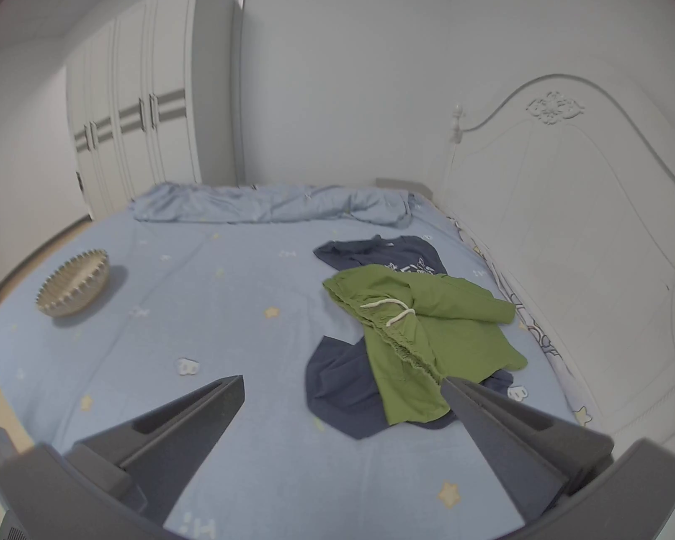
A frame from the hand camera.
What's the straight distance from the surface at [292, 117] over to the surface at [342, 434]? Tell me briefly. Around 187 cm.
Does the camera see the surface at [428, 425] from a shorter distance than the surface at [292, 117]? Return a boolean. True
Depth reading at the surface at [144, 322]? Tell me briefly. Around 38 cm.
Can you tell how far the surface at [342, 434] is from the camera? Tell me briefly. Estimated at 26 cm.
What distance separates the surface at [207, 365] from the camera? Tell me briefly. 32 cm.
